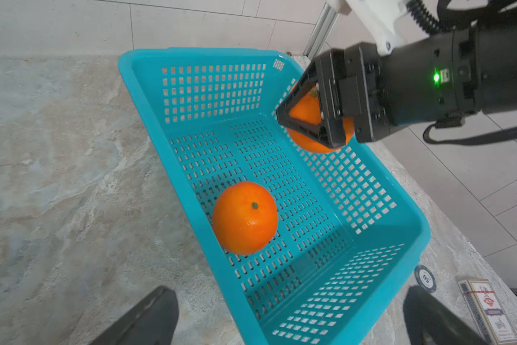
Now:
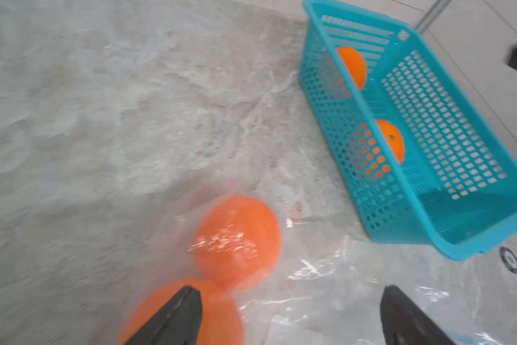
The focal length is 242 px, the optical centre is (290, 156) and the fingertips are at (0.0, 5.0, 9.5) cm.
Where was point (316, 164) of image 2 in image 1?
[179, 254]
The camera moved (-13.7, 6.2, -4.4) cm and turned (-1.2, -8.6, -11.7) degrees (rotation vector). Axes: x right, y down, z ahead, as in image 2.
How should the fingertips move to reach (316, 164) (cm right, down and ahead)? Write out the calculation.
Same point in image 1: (179, 254)
Lens distortion: small
With the camera's turn undone = (179, 254) rotated by (1.2, 8.6, 11.7) degrees = (205, 223)
Shift in x = 205 - 316 = -111 px
Pixels from centre = 205 - 290 = -85 px
Depth = (focal length * move right - pixels from centre * move ahead) / shift = (242 * (-13.7) - (-85) * (-4.4)) / (-111) = (-3315.4 - 374) / (-111) = -3689.4 / (-111) = 33.2 cm
Right of the camera = (x - centre x) * depth / focal length = (316 - 290) * 33.2 / 242 = 3.6 cm
Down from the camera = (y - centre y) * depth / focal length = (164 - 156) * 33.2 / 242 = 1.1 cm
Offset = (right, down, depth) - fingertips = (3.6, 1.1, 33.2) - (0.0, 5.0, 9.5) = (3.6, -3.9, 23.7) cm
Would closing now pinch that exact spot? no
